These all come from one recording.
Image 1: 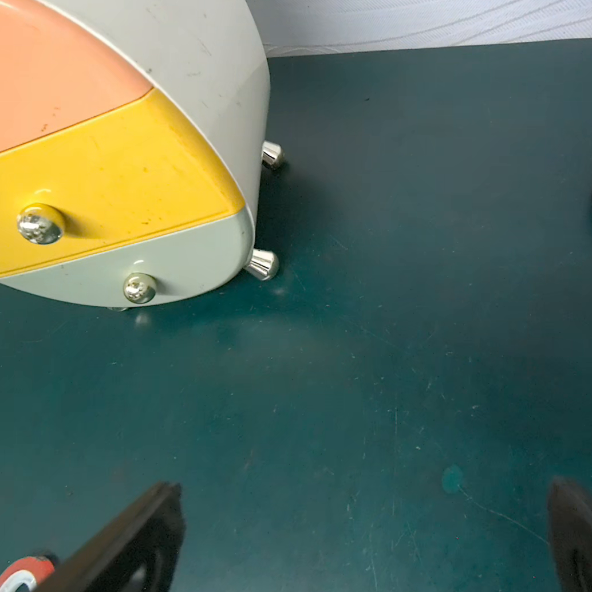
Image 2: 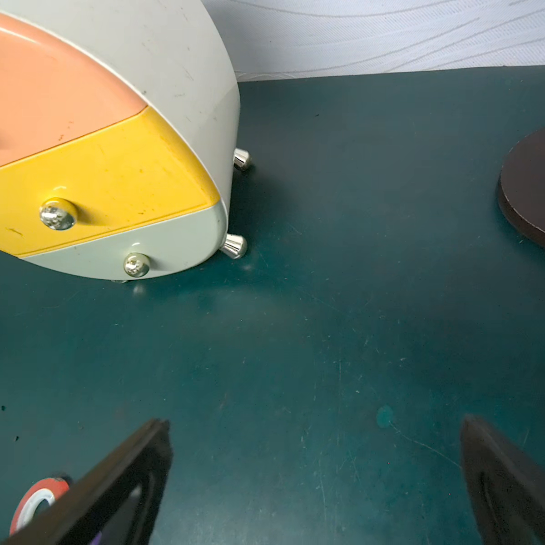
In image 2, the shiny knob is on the left.
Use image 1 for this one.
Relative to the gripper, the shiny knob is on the left.
